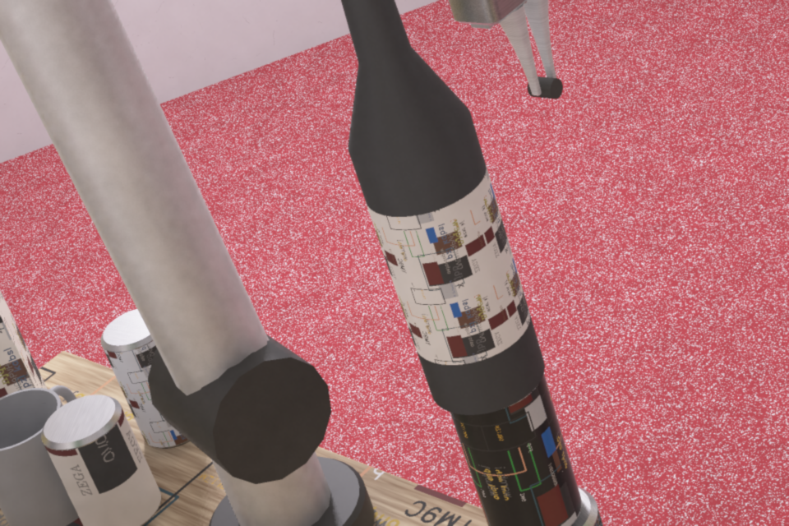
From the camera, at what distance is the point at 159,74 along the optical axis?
439.9 centimetres

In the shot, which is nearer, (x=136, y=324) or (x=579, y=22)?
(x=136, y=324)

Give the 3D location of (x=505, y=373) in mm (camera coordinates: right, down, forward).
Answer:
(69, 69, 1099)

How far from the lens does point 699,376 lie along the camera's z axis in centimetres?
288.3

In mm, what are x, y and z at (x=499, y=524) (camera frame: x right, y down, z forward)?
(70, 174, 1178)

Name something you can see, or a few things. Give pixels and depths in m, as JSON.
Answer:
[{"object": "can", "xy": [101, 463], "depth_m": 1.523}]

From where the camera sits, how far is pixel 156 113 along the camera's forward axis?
1.268 meters

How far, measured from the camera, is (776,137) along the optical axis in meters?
3.447

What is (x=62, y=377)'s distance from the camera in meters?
1.824

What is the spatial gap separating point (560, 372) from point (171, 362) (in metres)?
1.705

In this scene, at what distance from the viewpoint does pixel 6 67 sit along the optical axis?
4.299 metres

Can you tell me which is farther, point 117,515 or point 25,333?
point 25,333

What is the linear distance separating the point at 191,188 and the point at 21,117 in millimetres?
3174

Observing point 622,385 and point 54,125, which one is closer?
point 54,125

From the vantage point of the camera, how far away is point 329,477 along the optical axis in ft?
4.898

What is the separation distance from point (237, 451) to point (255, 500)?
0.077 meters

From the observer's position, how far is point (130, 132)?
1247 mm

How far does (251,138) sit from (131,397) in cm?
251.9
